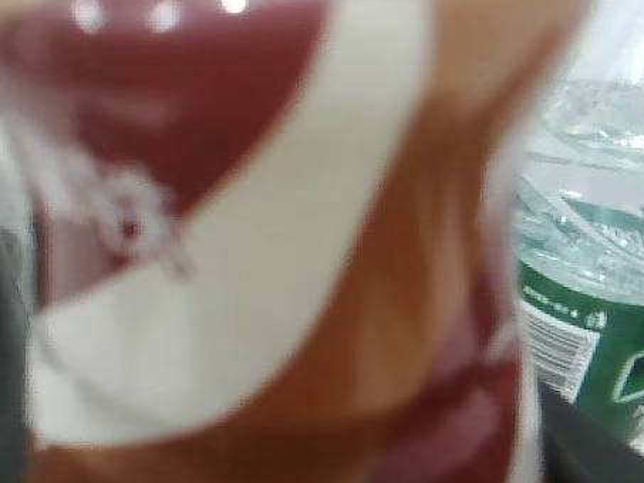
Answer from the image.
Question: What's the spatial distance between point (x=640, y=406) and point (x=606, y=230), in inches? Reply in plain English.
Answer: A straight line from point (x=640, y=406) to point (x=606, y=230) would be 2 inches long.

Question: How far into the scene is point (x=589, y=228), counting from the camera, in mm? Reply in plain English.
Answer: The camera is separated from point (x=589, y=228) by 166 millimetres.

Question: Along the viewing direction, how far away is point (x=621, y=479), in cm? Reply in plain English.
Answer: From the lens, point (x=621, y=479) is about 7 centimetres away.

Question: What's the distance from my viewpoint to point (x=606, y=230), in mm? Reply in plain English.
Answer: Along the camera's viewing axis, point (x=606, y=230) is 166 millimetres out.

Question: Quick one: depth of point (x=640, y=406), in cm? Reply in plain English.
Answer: From the viewpoint of this photo, point (x=640, y=406) is 19 centimetres away.

